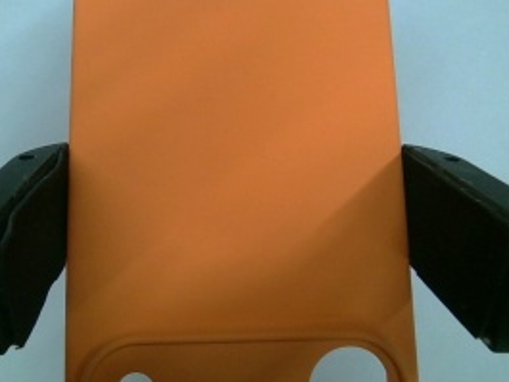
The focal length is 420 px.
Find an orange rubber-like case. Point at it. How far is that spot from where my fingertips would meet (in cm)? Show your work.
Where the fingertips would meet: pixel (243, 196), depth: about 11.4 cm
Orange rubber-like case: pixel (239, 258), depth: about 8.5 cm
Ahead = object depth - fingertip depth = 8.5 - 11.4 = -2.9 cm
Right of the fingertips: about -0.3 cm
Down from the fingertips: about 1.1 cm
Distance = sqrt(ahead^2 + right^2 + down^2) = sqrt((-2.9)^2 + (-0.3)^2 + 1.1^2) = 3.1 cm
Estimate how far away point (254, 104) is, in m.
0.089
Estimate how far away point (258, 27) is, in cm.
9.1
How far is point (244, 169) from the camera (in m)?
0.087
